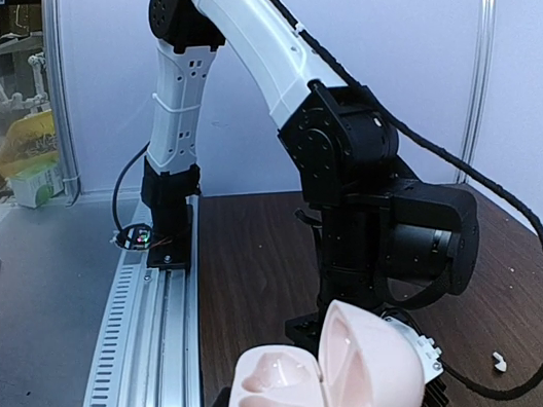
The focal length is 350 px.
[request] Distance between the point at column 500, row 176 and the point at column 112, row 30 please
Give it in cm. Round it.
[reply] 96
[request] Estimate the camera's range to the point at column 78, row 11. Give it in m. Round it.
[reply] 0.56
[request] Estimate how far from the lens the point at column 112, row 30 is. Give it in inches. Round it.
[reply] 24
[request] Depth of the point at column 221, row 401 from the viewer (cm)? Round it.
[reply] 7
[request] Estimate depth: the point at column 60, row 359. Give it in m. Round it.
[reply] 0.33
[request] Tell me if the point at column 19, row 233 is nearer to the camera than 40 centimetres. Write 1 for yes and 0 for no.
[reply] 0
